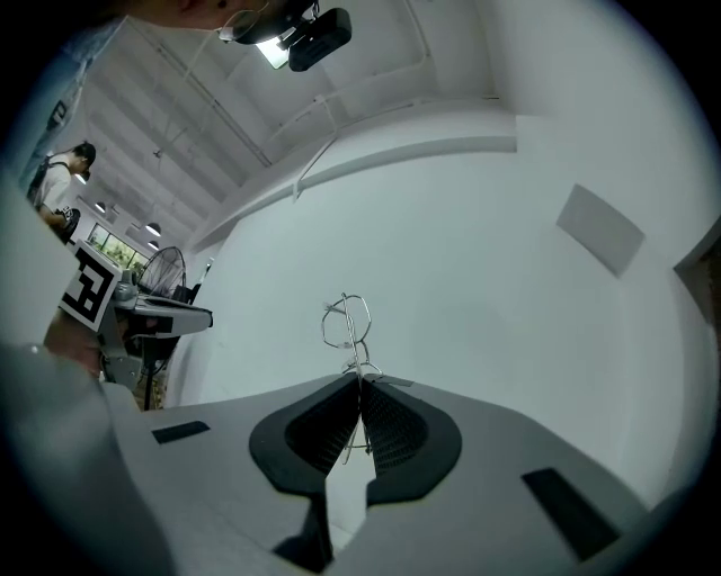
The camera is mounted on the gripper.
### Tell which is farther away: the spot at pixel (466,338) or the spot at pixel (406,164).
The spot at pixel (406,164)

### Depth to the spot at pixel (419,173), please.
59.8 cm

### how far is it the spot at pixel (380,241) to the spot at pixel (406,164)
47.9 cm

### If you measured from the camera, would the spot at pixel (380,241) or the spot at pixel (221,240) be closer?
The spot at pixel (380,241)

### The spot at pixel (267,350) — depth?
50.0 cm

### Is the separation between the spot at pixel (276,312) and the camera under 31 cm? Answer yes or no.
No

